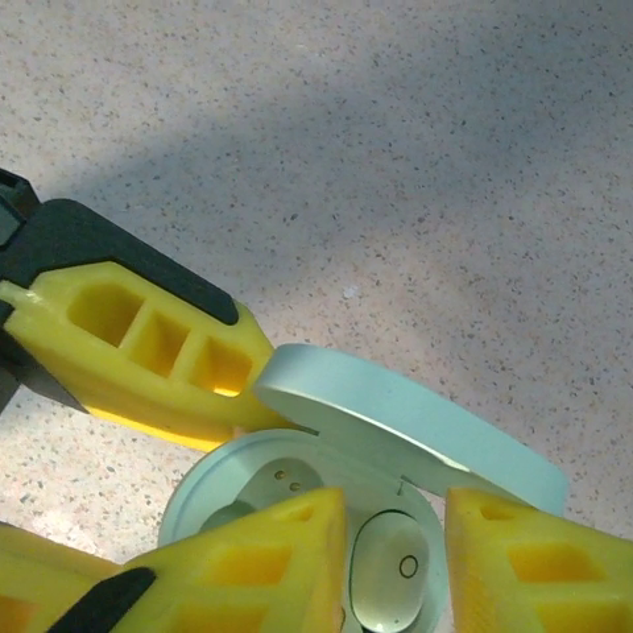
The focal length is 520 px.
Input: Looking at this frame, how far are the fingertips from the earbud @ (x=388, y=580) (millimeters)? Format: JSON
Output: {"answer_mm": 14}
